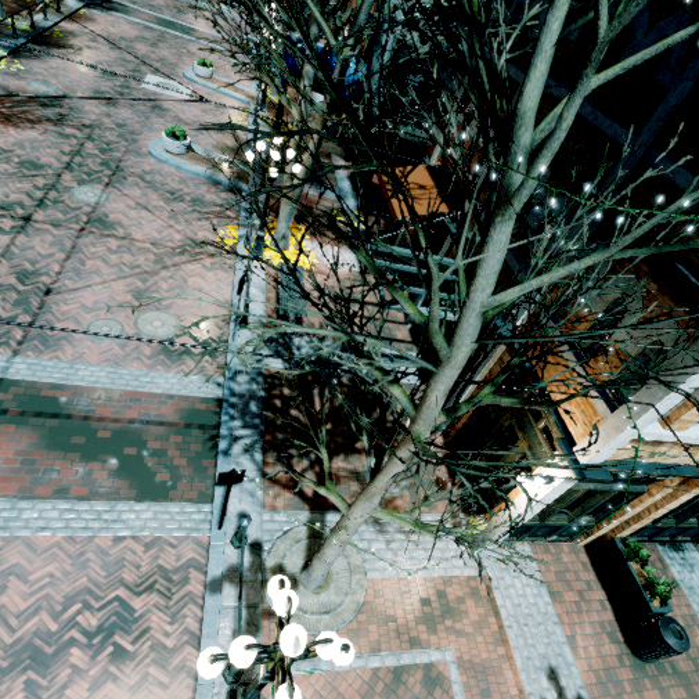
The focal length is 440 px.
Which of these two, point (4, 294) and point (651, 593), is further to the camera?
point (4, 294)

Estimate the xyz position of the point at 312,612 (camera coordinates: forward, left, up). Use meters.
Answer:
(7.16, 0.62, -4.38)

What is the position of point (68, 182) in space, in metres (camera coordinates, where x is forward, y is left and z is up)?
(14.11, 8.71, 5.16)

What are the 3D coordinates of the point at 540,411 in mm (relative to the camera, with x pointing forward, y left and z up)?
(8124, -3546, -1172)

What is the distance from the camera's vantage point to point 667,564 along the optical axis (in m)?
10.1

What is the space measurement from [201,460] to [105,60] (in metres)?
22.9

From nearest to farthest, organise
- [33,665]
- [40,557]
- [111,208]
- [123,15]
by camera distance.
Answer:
[33,665] < [40,557] < [111,208] < [123,15]

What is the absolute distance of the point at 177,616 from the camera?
670cm

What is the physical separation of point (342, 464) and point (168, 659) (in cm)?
453

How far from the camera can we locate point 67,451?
804cm

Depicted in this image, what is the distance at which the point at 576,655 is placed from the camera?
7976 millimetres

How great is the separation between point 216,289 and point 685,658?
13.7m

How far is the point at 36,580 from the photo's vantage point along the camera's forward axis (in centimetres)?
652

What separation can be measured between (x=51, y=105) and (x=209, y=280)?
441 inches

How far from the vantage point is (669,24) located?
6559mm

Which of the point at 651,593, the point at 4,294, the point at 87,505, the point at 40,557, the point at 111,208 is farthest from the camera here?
the point at 111,208

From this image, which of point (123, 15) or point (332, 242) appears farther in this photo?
point (123, 15)

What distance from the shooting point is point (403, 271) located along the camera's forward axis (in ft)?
53.0

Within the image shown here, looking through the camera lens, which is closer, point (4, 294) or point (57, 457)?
point (57, 457)

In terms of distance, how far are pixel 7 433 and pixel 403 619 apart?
25.6 feet

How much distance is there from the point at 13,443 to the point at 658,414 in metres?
10.2

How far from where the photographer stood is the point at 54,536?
276 inches

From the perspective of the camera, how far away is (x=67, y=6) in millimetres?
25907
